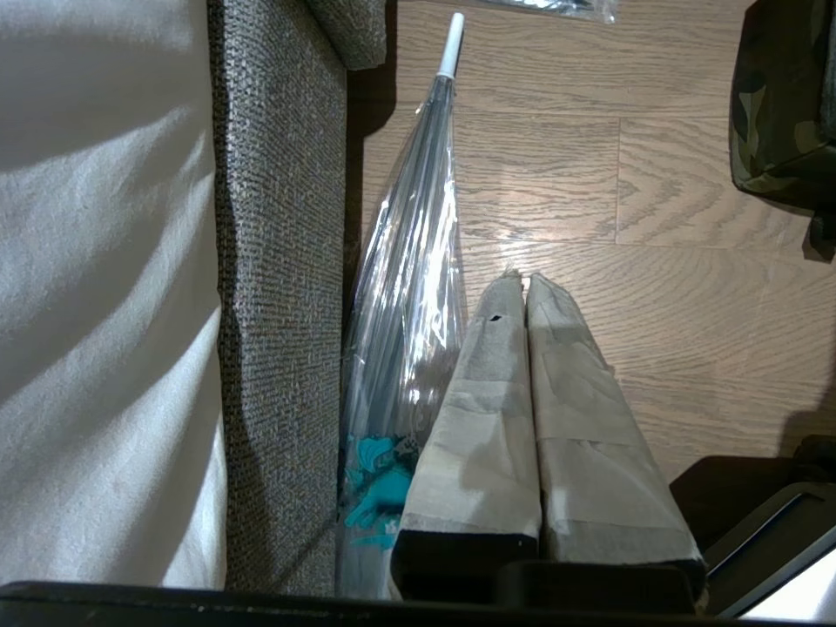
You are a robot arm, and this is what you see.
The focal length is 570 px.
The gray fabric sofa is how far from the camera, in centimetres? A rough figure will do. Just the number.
31
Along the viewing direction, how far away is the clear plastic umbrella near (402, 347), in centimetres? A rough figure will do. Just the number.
53
